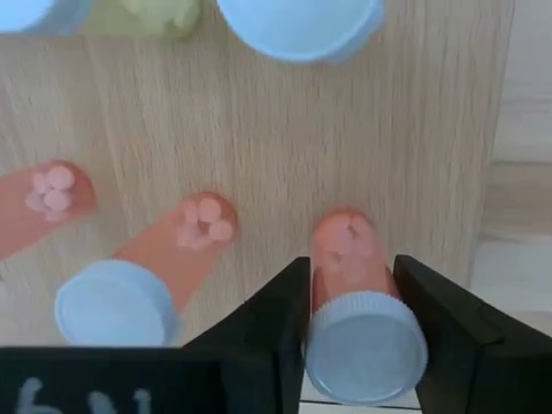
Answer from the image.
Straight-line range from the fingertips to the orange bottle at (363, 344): 0.036 m.
